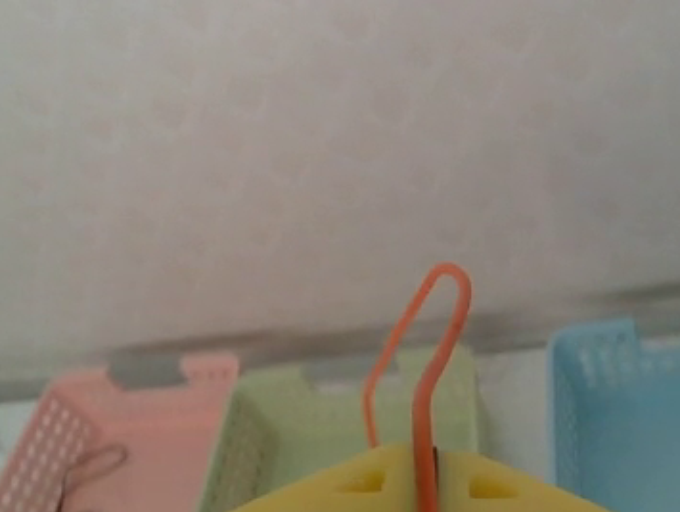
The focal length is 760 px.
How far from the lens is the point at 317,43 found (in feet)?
1.600

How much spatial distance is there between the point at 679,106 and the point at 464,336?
0.971 feet

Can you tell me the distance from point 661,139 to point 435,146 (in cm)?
15.9

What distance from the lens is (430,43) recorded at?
1.553 ft

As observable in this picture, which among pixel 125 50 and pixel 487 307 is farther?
pixel 487 307

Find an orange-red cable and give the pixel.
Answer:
(426, 426)

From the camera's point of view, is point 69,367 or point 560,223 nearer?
point 560,223

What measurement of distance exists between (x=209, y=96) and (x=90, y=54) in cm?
8.3

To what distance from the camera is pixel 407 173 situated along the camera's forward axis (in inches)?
22.31

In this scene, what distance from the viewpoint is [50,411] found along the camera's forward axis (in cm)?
73.8

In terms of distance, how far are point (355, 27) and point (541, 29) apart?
11.7 cm

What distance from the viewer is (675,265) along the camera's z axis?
1.959ft

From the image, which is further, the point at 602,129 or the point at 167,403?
the point at 167,403

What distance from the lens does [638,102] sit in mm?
481

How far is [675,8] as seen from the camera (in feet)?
1.397

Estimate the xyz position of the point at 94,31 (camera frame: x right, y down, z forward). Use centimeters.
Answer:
(-16.2, -15.0, 51.1)

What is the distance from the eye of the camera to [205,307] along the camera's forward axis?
0.747 meters

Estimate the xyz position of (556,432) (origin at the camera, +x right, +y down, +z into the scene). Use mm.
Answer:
(148, 120, 513)
